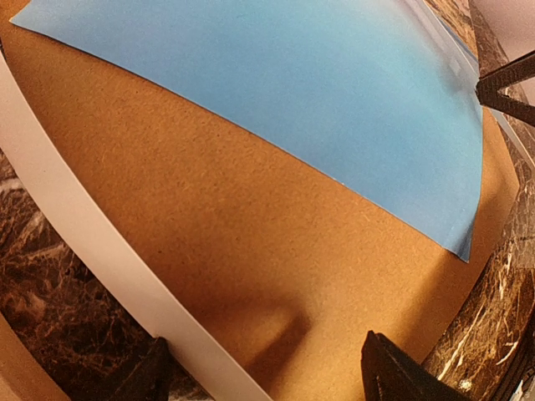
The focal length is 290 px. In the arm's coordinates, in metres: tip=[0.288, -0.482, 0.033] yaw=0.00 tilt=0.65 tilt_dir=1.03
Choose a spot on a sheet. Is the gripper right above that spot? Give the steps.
Sheet: at (346, 83)
Where the gripper would land: (253, 341)
Error right in the image ~ 0.051 m
Error up in the image ~ 0.119 m
Image right, in the arm's axes = (cos(yaw), sin(yaw)) = (cos(0.00), sin(0.00)) = (1.000, 0.000)
Image up, in the arm's axes = (-sin(yaw), cos(yaw)) = (0.000, 1.000)
Move = error right * image right + error up * image up = 0.051 * (1.000, 0.000) + 0.119 * (0.000, 1.000) = (0.051, 0.119) m
Goal = tip + move = (0.288, -0.482) + (0.051, 0.119) = (0.339, -0.363) m
Distance to move = sqrt(0.051**2 + 0.119**2) = 0.129 m
Lined up (within 0.02 m)? 0.129 >= 0.02, so no
